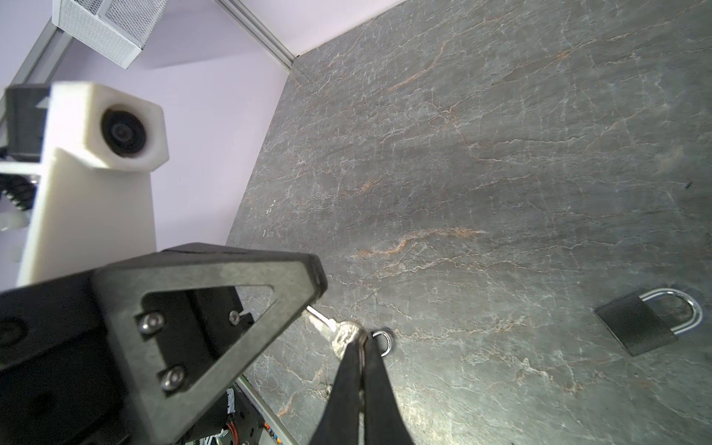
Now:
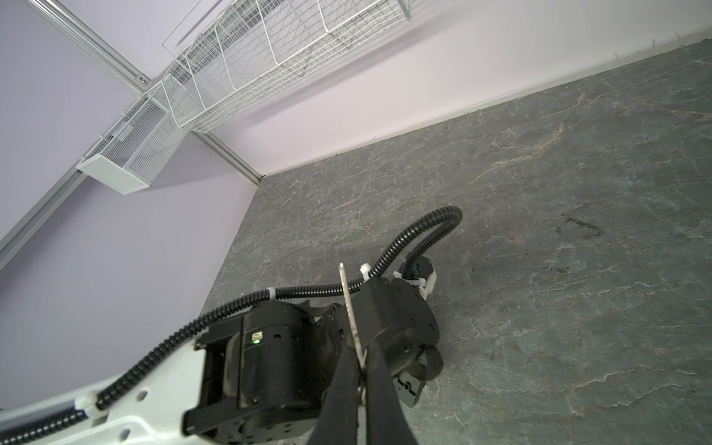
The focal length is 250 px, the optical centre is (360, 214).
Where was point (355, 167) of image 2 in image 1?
[427, 19]
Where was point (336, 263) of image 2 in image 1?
[392, 168]
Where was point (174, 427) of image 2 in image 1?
moved
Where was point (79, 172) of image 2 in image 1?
[60, 31]
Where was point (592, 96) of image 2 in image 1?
out of view
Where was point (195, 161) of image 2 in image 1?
[209, 30]
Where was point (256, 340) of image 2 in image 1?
moved
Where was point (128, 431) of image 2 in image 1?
moved
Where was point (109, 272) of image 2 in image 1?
hidden
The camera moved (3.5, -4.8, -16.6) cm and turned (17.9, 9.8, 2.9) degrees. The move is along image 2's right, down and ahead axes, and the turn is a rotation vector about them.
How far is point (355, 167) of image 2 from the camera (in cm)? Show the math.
In image 1: (427, 19)
Lens distortion: small, but non-square pixels can throw off triangulation
Estimated depth ≈ 68.0 cm
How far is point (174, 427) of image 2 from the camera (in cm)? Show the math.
In image 1: it moved, so can't triangulate
Estimated depth ≈ 14.8 cm
